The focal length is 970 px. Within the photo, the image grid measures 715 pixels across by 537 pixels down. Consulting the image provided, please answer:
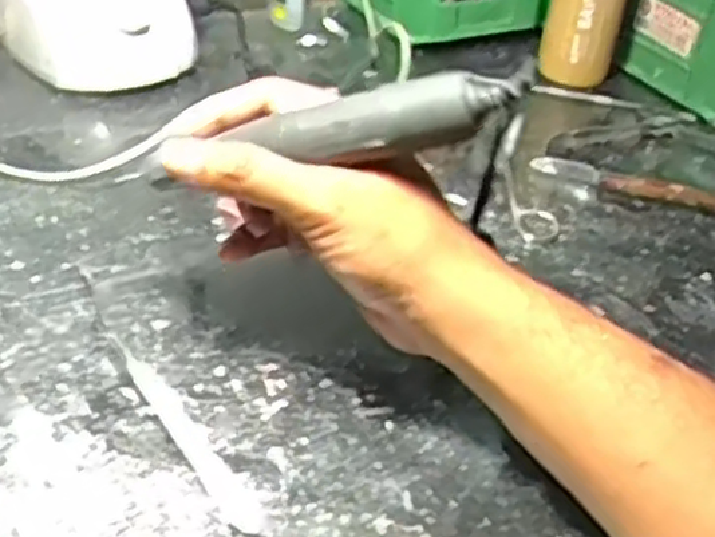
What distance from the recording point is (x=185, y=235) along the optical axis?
50.5 centimetres

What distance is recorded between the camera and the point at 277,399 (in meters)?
0.41

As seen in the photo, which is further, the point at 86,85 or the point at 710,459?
the point at 86,85

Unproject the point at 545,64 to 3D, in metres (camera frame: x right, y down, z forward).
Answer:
(0.139, -0.150, 0.709)

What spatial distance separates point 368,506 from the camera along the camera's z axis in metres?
0.37

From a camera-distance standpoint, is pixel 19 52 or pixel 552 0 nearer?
pixel 19 52

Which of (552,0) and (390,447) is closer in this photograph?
(390,447)

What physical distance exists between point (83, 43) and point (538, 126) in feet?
1.04

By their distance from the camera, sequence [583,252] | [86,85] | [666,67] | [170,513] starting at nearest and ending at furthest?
[170,513] < [583,252] < [86,85] < [666,67]

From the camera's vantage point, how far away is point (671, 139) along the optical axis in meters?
0.64

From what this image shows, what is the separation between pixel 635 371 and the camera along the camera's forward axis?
341mm

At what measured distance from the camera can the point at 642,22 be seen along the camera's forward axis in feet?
2.32

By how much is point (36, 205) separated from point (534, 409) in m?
0.30

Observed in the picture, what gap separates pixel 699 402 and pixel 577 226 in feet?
0.74

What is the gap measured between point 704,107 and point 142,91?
38.4cm

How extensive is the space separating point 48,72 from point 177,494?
34.9cm

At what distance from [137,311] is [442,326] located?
6.22 inches

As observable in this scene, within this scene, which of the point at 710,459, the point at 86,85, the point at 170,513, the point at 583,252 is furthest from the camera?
the point at 86,85

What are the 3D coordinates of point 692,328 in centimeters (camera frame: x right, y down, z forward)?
(16.1, 2.9, 47.0)

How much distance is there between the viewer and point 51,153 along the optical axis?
1.846ft

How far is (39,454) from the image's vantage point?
0.38 meters

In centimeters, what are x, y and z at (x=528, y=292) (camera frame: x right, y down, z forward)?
(6.3, 0.9, 36.1)

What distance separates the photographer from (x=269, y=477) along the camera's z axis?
380mm
